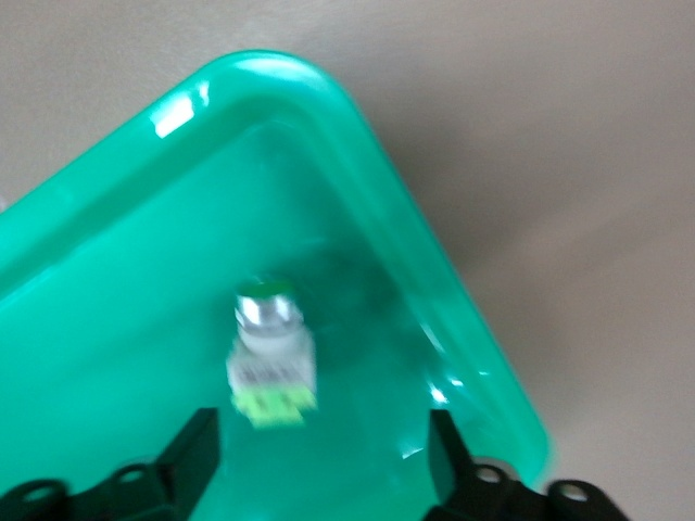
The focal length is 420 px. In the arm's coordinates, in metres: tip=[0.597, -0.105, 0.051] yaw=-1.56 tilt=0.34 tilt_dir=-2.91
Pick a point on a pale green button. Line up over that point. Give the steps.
Pale green button: at (269, 353)
Going straight down, the gripper lands at: (321, 338)
Gap right in the image ~ -0.024 m
Gap up in the image ~ 0.010 m, ignoring height (the point only appears below the landing spot because of the viewpoint)
Image right, in the arm's axes = (cos(yaw), sin(yaw)) = (cos(-1.56), sin(-1.56)) = (0.011, -1.000)
Image up, in the arm's axes = (-sin(yaw), cos(yaw)) = (1.000, 0.011)
Move = gap right * image right + gap up * image up = -0.024 * (0.011, -1.000) + 0.010 * (1.000, 0.011) = (0.010, 0.024) m
New position = tip + move = (0.597, -0.105) + (0.010, 0.024) = (0.607, -0.081) m
Distance to move = sqrt(0.010**2 + 0.024**2) = 0.026 m
Lined up before the move (within 0.02 m)? 0.026 >= 0.02, so no
